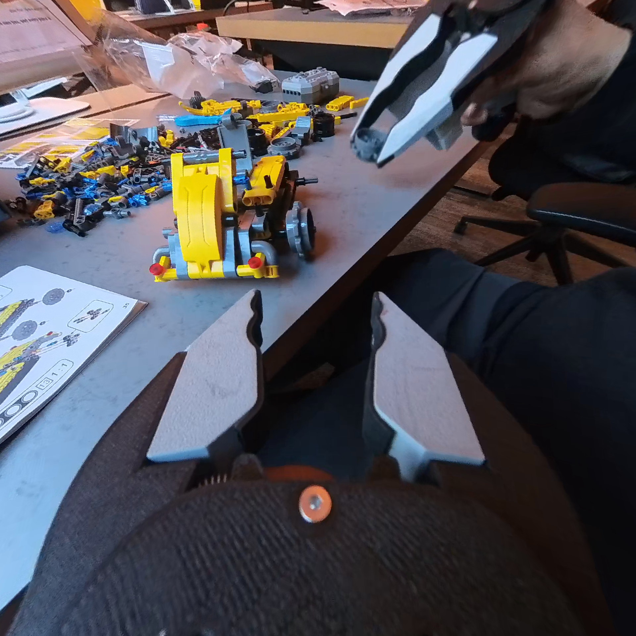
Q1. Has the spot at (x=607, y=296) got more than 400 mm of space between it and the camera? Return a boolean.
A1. false

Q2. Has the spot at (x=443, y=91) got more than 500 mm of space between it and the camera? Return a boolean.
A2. false

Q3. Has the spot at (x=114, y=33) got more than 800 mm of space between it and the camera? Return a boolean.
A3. false

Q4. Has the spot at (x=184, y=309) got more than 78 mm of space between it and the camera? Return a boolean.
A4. true

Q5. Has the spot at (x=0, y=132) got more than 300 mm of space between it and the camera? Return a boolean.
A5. true

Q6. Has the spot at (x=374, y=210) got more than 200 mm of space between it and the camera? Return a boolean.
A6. true

